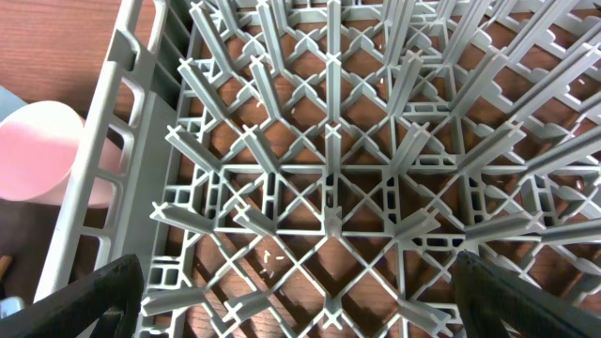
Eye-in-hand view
Could you tell me the side and height adjustment to line the gripper up with the pink cup, in inches? Roughly is fine. Answer: 7 inches to the left and 0 inches up should do it.
Depth of the pink cup from the viewer, in inches? Roughly is fine. Answer: Maybe 9 inches.
